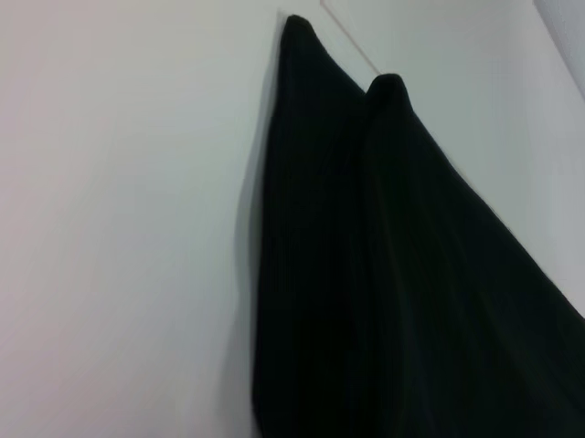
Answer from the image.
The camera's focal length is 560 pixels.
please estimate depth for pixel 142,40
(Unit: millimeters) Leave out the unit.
199

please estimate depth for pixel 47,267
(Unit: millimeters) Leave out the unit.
148

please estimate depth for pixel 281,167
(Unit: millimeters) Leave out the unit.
239

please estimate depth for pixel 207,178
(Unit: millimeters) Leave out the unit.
205

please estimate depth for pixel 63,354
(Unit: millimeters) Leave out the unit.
144

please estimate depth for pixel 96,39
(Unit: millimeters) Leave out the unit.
184

